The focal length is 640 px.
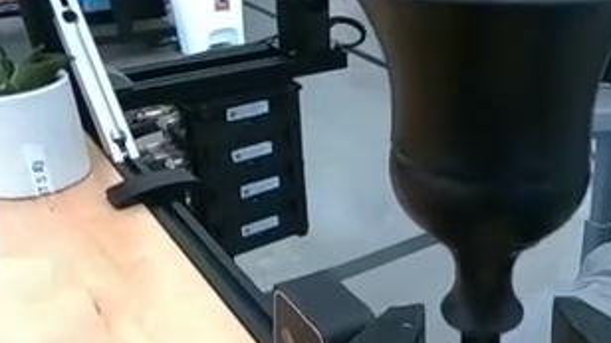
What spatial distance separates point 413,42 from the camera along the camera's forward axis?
6.2cm

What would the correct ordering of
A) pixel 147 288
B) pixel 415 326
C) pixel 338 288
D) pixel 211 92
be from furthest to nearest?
pixel 211 92
pixel 147 288
pixel 338 288
pixel 415 326

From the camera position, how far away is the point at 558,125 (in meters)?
0.062

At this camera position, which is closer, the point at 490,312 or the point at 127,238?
the point at 490,312

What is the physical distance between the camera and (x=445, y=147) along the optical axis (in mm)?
65

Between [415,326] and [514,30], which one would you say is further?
[415,326]

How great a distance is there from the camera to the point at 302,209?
30.19 inches

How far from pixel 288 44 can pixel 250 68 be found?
0.062 metres

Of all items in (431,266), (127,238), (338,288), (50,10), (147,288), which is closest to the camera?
(338,288)

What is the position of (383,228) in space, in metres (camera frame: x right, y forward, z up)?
(0.247, 1.993, -0.180)

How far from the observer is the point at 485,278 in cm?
7.3

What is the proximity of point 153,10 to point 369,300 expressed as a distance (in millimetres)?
2833

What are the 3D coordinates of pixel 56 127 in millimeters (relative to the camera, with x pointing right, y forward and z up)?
(-169, 492, 29)

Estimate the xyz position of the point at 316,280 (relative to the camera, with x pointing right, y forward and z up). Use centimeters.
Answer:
(0.5, 27.7, -4.7)

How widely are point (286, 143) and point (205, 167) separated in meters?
0.091

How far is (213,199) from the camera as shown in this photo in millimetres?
708

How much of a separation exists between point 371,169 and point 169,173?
1.929 m

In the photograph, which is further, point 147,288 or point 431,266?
point 431,266

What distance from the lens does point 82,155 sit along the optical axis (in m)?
0.516

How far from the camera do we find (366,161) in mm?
2450

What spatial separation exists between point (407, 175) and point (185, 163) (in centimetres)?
64.1

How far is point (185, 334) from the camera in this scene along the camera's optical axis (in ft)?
1.120

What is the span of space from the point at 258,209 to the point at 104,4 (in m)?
3.551
